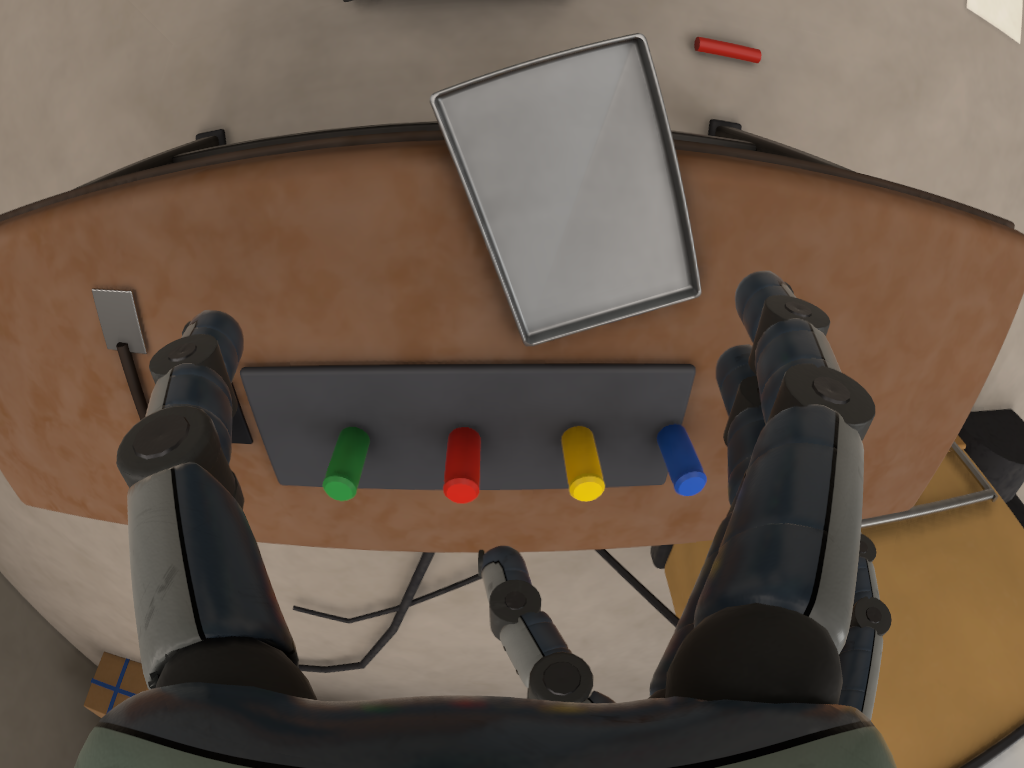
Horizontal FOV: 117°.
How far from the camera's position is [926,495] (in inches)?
35.55

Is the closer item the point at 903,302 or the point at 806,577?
the point at 806,577

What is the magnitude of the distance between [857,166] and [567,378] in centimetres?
119.7

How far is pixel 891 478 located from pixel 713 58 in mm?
917

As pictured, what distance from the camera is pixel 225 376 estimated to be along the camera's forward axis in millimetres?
107

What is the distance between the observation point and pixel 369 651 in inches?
86.21

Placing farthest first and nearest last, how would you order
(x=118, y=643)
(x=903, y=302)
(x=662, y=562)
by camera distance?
(x=118, y=643) → (x=662, y=562) → (x=903, y=302)

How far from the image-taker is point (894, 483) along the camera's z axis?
1.589ft

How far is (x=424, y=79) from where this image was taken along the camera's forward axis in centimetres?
90.7

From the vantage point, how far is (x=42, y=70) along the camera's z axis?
2.379 ft

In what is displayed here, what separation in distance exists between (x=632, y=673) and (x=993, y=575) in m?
2.32

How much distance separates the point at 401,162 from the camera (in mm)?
285

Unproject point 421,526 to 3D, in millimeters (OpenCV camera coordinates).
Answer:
(-89, 140, 476)

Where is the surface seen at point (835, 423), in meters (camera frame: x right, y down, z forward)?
(0.048, 0.006, 0.064)

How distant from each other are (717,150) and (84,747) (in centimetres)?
41.5

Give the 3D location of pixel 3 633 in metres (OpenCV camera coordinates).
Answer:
(-3.936, 1.931, 2.082)

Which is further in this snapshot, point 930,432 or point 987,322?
point 930,432

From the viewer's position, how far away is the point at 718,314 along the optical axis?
1.152 feet

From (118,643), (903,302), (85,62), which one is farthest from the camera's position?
(118,643)

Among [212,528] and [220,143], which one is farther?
[220,143]

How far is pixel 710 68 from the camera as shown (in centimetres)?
89.1

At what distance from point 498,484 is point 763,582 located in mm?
393

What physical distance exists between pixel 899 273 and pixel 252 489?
2.058ft
